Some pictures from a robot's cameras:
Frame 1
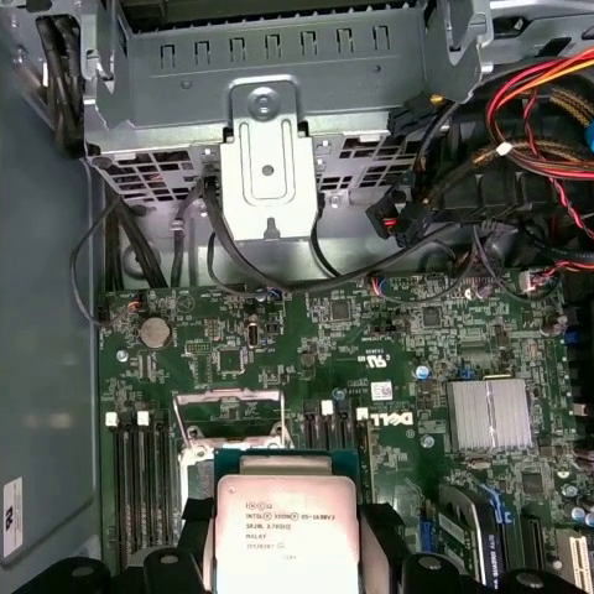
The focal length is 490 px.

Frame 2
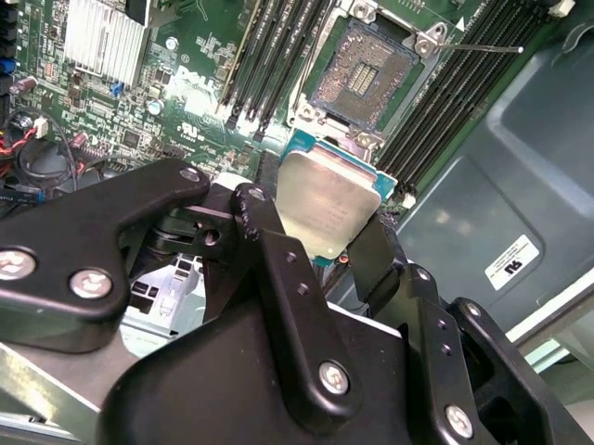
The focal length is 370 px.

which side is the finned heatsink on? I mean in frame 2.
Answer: left
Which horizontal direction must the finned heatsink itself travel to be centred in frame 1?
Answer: left
